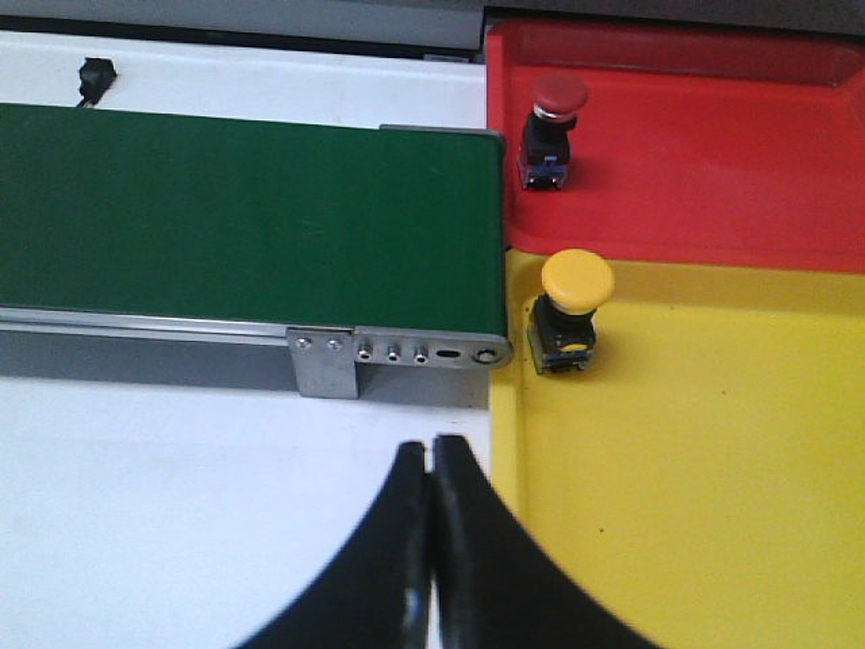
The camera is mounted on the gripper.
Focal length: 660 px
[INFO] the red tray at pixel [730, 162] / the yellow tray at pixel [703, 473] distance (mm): 259
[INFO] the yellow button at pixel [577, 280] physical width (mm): 36
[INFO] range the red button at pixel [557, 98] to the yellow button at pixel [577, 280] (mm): 148
